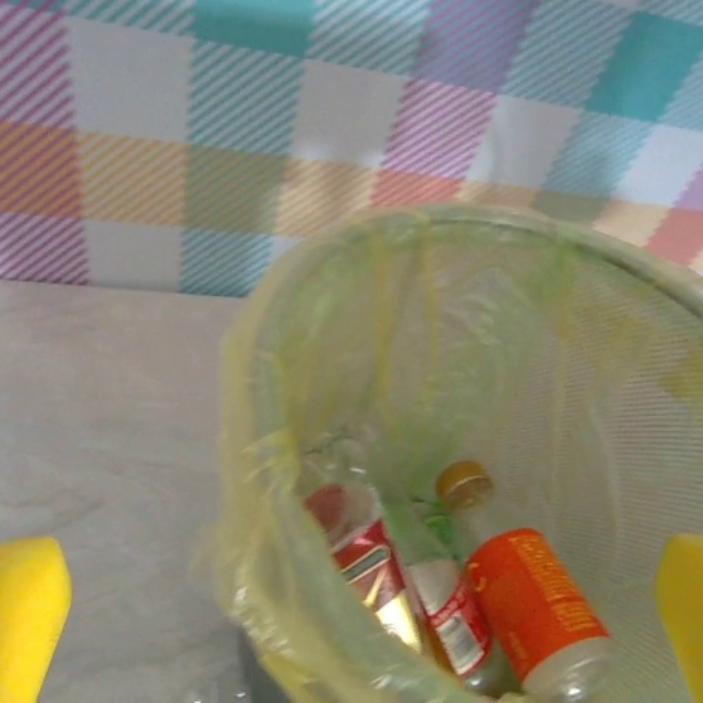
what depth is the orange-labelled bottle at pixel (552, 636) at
31.9 centimeters.

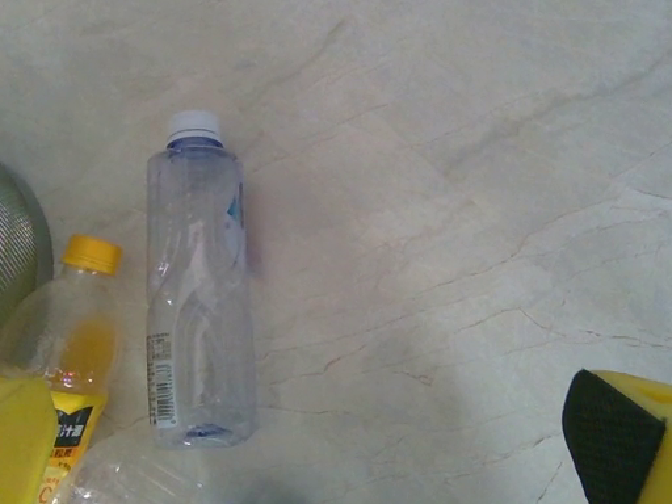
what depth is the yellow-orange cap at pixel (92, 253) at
28.6 centimeters.

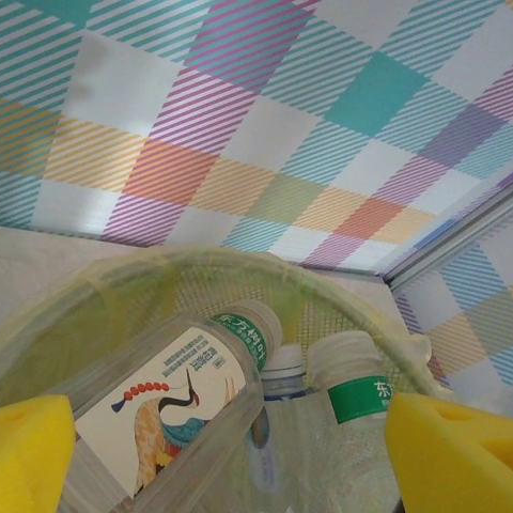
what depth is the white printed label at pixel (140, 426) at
12.5 centimeters.

